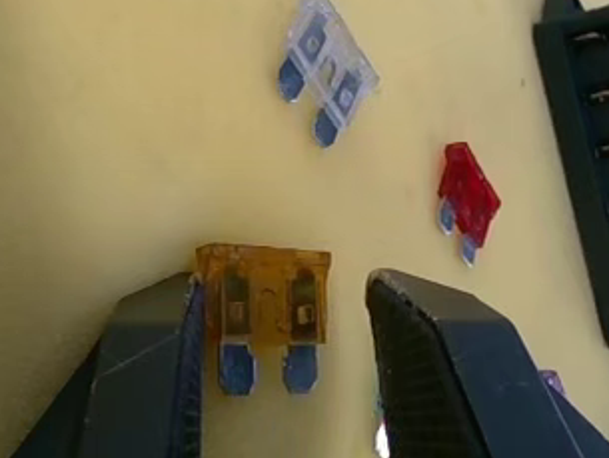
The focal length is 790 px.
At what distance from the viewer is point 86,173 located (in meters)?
0.087

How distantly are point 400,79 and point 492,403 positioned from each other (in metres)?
0.096

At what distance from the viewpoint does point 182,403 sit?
0.068 meters

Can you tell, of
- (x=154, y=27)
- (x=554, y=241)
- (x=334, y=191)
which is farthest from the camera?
(x=554, y=241)

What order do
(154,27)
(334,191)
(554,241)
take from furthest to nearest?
(554,241) → (334,191) → (154,27)

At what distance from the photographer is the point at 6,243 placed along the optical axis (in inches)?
3.04

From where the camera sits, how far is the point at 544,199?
21.8 cm

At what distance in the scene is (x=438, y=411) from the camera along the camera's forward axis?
0.075m

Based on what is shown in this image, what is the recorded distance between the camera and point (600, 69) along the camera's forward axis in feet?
0.760

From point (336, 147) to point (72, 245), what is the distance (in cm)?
5.7

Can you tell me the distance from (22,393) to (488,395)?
0.146ft

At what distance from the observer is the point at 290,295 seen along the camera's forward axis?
0.103 meters

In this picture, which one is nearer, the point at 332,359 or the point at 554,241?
the point at 332,359

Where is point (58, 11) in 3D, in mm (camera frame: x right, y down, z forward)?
(-28, -25, 88)

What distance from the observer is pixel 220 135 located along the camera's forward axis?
0.108 meters

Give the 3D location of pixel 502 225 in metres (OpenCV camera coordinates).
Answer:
(0.045, -0.001, 0.186)

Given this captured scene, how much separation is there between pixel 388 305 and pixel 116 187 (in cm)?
3.6

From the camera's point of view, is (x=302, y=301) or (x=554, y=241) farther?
(x=554, y=241)

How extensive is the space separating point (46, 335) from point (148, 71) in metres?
0.037

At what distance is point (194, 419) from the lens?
79mm

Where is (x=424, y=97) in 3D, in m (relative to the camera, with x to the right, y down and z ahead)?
(0.024, -0.027, 0.163)

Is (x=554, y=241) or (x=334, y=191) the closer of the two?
(x=334, y=191)

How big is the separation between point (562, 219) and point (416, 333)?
6.12 inches
